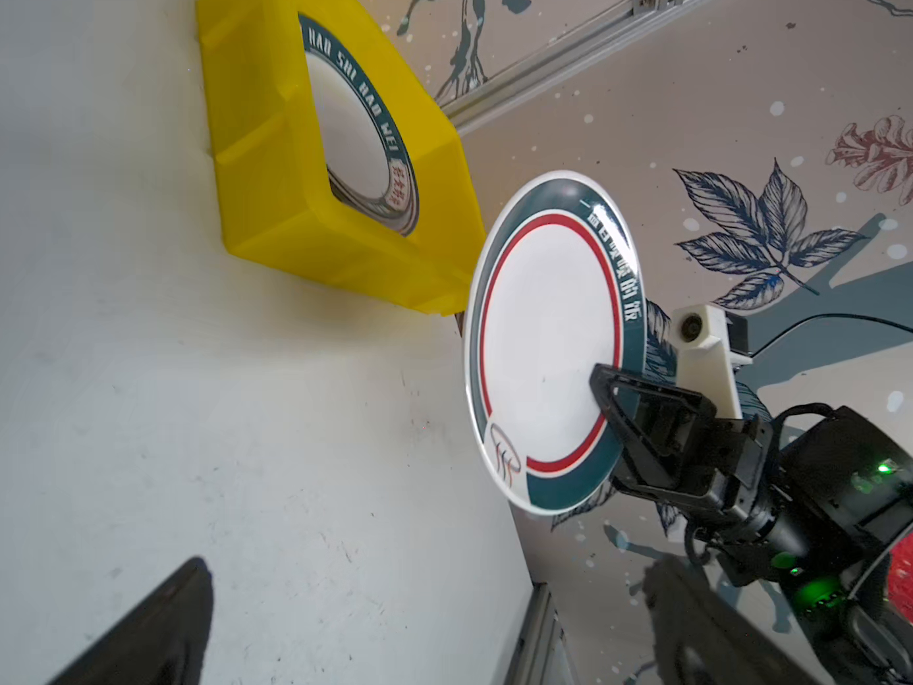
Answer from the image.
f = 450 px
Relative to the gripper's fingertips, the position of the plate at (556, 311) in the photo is higher.
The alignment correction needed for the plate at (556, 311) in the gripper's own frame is 3 in to the right and 1 in down.
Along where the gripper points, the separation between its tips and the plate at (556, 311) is 7 in.
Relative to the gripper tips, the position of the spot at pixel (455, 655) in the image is lower.
